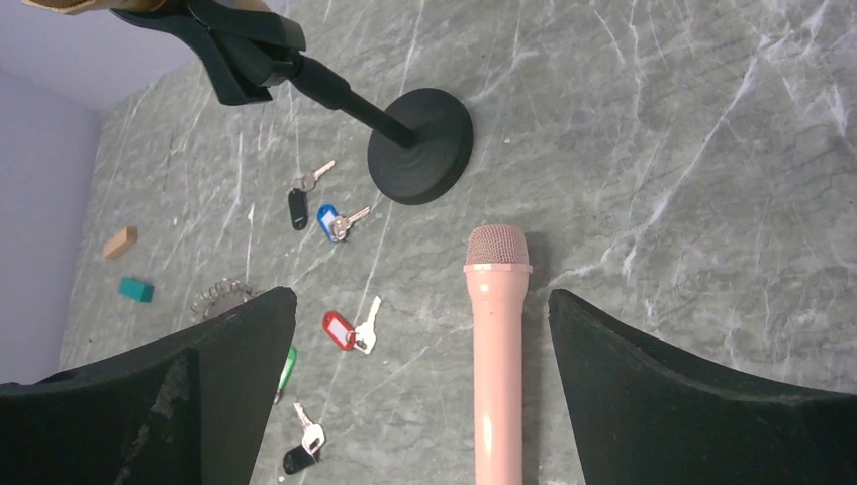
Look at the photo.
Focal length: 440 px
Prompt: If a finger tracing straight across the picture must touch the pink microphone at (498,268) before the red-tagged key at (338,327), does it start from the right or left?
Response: right

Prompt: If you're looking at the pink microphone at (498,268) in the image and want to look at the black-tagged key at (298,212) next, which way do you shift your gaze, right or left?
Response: left

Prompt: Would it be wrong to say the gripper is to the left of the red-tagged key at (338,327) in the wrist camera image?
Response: yes

